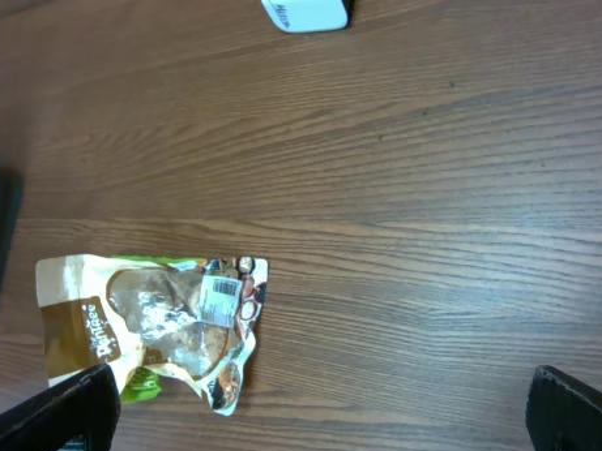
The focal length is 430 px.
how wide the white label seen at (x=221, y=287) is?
37 mm.
